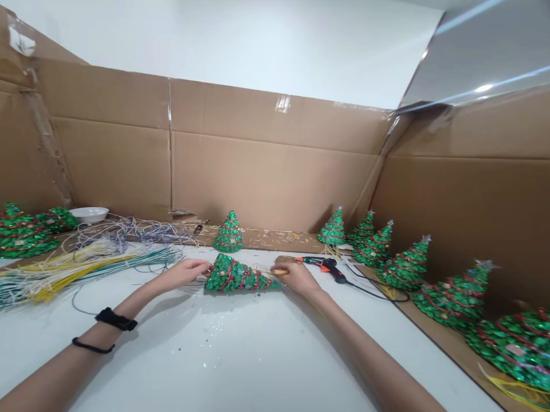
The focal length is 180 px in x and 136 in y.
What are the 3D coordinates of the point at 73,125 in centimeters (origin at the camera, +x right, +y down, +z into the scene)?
(-59.9, -31.9, 46.0)

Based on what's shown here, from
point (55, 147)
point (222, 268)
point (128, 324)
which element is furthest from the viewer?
point (55, 147)

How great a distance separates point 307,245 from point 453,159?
51.8cm

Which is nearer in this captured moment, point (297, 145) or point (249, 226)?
point (297, 145)

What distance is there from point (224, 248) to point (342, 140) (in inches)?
23.74

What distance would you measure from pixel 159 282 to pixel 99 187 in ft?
1.981

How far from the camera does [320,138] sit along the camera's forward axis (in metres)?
0.629

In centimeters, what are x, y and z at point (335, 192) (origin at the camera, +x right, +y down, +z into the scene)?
(22.9, -7.2, 76.0)

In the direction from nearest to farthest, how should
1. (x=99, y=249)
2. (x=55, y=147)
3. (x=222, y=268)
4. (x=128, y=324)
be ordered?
(x=128, y=324) → (x=222, y=268) → (x=99, y=249) → (x=55, y=147)

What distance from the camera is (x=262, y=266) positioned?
0.518m

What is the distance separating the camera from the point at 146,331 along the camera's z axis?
27.8 cm

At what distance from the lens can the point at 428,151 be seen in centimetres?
58.0

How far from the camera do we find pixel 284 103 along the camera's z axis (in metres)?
0.559

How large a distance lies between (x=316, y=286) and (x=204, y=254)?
32.1 centimetres

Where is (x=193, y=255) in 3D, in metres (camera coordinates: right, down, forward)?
(-0.238, 0.192, 0.496)

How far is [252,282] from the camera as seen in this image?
39.3 centimetres

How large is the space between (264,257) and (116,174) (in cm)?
62.9

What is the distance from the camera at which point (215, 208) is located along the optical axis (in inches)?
27.46

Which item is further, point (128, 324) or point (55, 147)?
point (55, 147)

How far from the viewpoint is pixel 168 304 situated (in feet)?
1.102

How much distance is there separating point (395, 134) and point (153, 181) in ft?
2.818

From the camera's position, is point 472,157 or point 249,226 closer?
point 472,157

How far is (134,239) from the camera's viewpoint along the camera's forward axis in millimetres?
517
